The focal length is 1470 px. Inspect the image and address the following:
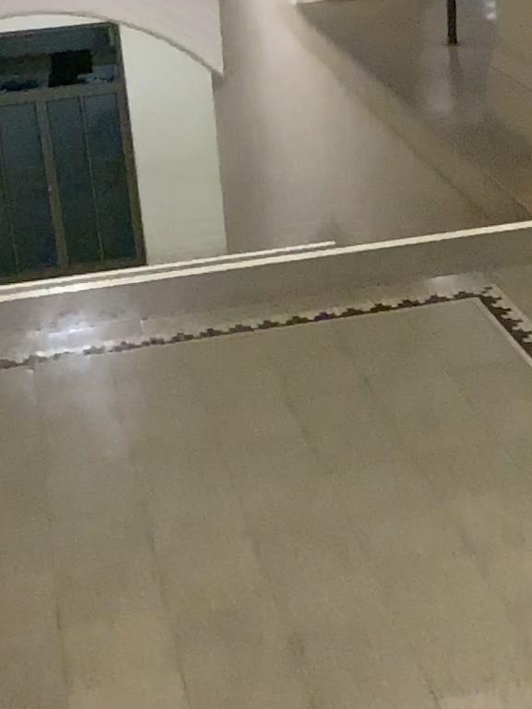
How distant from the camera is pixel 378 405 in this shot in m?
3.46

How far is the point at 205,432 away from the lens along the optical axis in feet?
11.2

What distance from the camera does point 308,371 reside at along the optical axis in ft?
12.0

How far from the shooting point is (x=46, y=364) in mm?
3823

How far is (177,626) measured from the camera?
8.85 ft

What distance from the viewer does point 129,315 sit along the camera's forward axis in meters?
4.01

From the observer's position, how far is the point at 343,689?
2.49 metres

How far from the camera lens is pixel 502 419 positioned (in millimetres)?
3329

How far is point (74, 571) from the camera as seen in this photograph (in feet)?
9.50
